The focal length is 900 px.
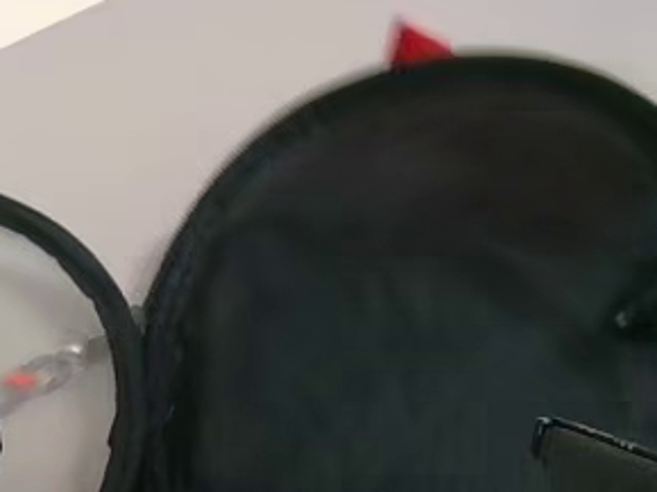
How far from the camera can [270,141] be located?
1.043 ft

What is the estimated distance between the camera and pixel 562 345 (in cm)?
26.3

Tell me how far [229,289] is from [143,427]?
0.057 metres

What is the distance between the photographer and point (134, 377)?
24.6 centimetres

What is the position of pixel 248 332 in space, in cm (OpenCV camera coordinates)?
(-2.4, 2.5, 26.2)

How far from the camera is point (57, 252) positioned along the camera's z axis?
292 millimetres

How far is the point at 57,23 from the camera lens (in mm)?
473

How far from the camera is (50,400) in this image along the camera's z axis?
25.4 centimetres

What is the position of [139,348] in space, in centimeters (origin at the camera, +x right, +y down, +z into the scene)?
(-5.5, 3.0, 25.8)

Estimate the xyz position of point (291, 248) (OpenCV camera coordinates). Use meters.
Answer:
(-0.012, 0.001, 0.286)

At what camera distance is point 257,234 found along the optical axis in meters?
0.289

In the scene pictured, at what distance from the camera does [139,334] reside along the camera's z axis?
0.866 ft

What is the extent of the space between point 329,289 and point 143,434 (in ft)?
0.246

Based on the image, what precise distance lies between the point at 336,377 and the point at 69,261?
99mm

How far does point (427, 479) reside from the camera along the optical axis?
0.755 ft

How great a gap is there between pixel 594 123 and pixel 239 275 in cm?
13.3
